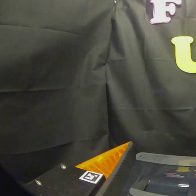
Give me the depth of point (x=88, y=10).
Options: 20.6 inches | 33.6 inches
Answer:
33.6 inches
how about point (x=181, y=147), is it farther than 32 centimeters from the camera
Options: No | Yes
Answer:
Yes
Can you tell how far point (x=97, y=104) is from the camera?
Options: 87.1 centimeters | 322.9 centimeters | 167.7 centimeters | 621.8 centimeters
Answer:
87.1 centimeters
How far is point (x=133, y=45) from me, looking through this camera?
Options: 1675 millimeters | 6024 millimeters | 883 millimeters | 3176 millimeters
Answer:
883 millimeters
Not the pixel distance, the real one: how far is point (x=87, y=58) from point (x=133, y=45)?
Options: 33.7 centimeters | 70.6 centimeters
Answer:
33.7 centimeters
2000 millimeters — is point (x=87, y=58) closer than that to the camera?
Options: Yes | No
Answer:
Yes
